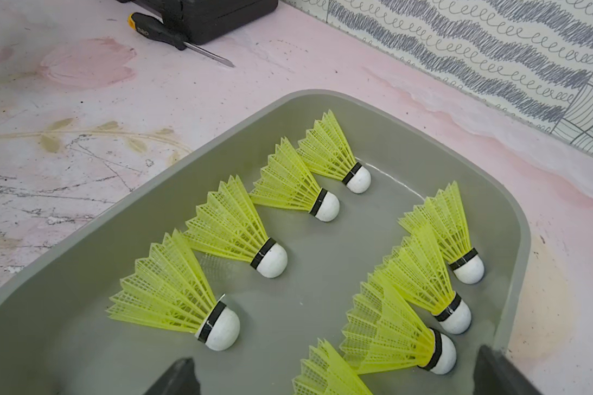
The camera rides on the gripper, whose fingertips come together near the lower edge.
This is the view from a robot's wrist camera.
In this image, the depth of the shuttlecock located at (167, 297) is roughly 9.3 inches.
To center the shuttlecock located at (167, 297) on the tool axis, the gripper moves 4.3 inches to the left and 3.4 inches down.
